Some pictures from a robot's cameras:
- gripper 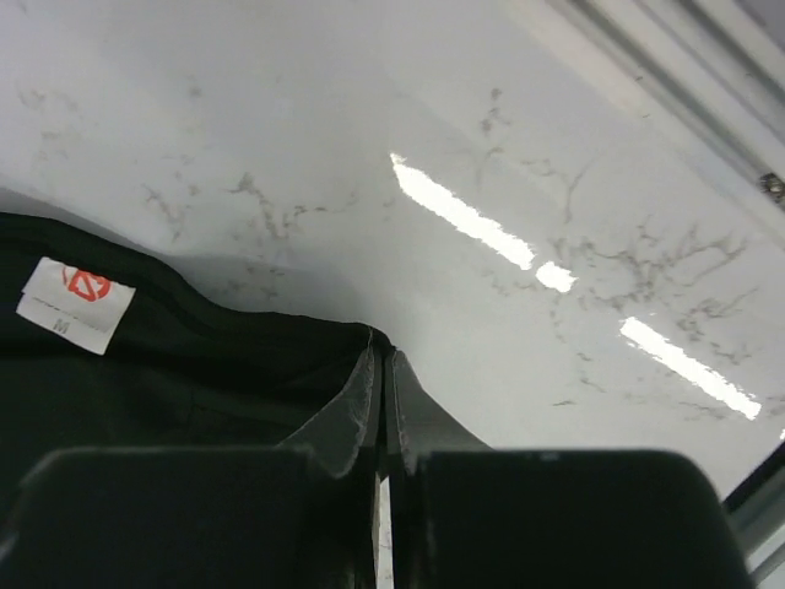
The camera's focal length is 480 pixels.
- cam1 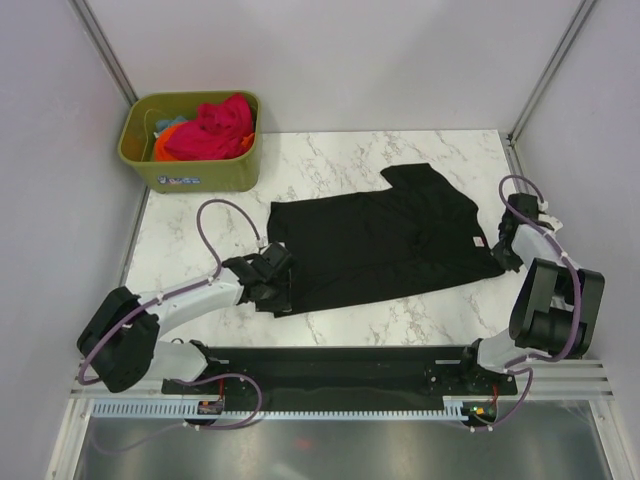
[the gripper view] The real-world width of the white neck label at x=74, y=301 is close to 3.0 cm.
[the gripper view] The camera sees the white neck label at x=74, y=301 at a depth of 15.5 cm.
